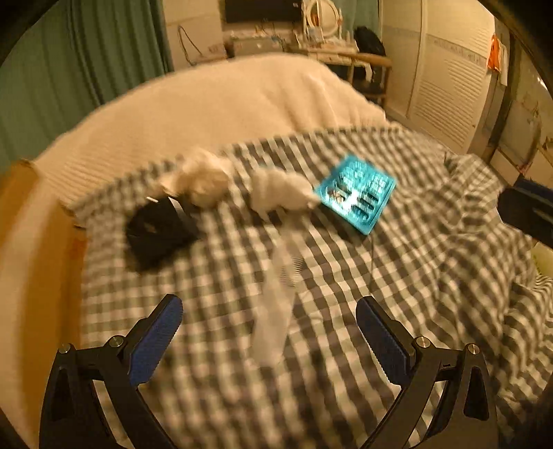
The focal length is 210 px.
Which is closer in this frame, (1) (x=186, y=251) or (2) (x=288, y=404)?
(2) (x=288, y=404)

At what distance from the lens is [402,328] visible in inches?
2.75

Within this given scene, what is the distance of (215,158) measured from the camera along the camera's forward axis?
0.662ft

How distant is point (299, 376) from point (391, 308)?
93mm

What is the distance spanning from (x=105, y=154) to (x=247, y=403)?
1.217 feet

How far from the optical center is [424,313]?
0.139 m

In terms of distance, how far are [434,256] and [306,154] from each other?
188mm

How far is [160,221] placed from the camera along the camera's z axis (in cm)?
17.1

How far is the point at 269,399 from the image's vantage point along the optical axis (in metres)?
0.111

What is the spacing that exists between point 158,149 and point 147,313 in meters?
0.219

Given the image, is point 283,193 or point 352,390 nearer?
point 352,390

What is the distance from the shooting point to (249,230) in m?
0.198

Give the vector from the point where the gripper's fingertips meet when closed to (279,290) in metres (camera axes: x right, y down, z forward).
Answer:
(0.009, 0.007, 0.030)

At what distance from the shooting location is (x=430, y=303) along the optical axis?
14.2cm

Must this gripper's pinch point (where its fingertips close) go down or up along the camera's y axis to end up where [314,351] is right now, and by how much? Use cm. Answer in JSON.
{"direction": "down", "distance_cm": 4.6}

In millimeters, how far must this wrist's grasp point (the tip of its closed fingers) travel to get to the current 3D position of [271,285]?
33

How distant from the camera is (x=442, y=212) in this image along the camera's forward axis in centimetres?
19.0

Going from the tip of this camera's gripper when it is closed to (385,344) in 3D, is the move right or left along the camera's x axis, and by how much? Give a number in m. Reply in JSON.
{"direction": "right", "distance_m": 0.049}

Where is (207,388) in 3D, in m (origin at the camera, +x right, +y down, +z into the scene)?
(-0.043, 0.109, 0.120)

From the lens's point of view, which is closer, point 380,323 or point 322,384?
point 380,323

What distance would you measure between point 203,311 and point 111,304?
97 mm

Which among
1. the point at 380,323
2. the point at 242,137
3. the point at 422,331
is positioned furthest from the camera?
the point at 242,137

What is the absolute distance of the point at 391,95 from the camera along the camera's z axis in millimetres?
1732

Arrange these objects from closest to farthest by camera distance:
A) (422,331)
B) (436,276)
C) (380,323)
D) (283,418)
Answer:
(380,323) < (283,418) < (422,331) < (436,276)

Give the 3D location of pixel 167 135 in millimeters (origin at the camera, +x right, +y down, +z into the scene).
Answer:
(-148, -147, 262)

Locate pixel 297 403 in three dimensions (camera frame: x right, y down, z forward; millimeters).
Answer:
(19, 111, 108)

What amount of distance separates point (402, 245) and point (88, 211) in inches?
14.73
